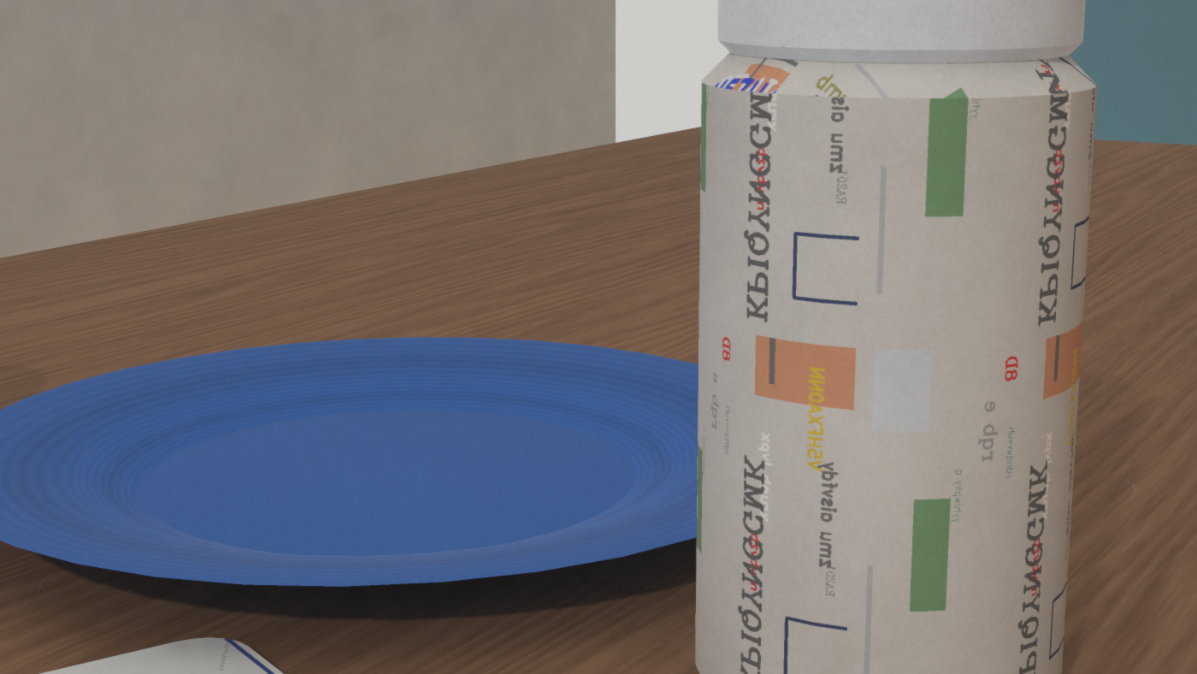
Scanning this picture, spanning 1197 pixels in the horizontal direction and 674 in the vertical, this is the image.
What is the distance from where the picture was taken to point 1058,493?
0.29 m

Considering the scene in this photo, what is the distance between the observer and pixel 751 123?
0.903 feet

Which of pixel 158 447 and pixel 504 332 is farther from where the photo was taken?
pixel 504 332

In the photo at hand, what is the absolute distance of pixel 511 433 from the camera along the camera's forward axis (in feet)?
1.52

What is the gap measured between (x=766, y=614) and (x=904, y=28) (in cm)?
9.8

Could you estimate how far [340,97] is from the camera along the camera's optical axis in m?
1.12

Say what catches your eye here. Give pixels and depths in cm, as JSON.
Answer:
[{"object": "plate", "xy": [357, 462], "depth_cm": 43.7}]

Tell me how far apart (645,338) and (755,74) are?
32.9 centimetres

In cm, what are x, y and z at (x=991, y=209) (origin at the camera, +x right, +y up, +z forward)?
(6.0, 1.9, 26.7)

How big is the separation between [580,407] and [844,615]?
0.660ft

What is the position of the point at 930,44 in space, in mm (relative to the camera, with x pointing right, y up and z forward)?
(50, 44, 262)

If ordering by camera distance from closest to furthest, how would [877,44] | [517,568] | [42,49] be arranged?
1. [877,44]
2. [517,568]
3. [42,49]

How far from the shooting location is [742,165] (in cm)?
27.8

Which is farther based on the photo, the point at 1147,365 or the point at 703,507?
the point at 1147,365

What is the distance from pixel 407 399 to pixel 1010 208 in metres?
0.25

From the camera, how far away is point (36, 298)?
0.67m

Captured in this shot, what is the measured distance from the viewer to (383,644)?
0.34 meters

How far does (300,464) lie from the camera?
435 mm
